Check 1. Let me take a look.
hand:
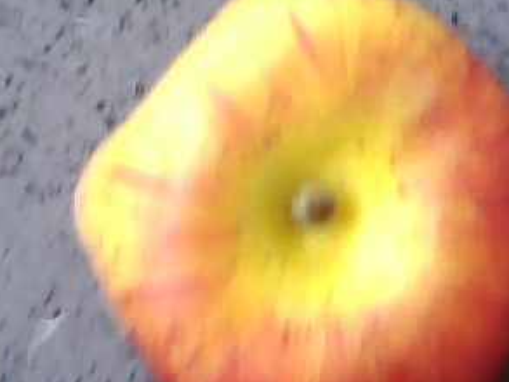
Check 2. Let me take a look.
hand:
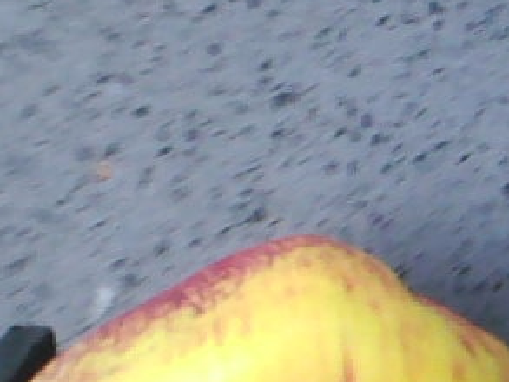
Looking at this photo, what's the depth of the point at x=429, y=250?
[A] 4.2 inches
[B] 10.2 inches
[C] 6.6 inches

[C] 6.6 inches

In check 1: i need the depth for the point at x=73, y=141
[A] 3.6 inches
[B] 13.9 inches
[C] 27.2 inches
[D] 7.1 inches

[D] 7.1 inches

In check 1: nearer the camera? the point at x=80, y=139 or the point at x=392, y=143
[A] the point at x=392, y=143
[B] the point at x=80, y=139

[A] the point at x=392, y=143

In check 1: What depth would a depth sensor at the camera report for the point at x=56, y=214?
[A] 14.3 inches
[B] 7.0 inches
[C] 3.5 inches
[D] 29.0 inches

[B] 7.0 inches

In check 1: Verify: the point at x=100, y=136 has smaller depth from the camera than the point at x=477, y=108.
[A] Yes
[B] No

[B] No

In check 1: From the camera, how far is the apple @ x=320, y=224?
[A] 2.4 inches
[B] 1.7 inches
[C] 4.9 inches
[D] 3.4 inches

[C] 4.9 inches

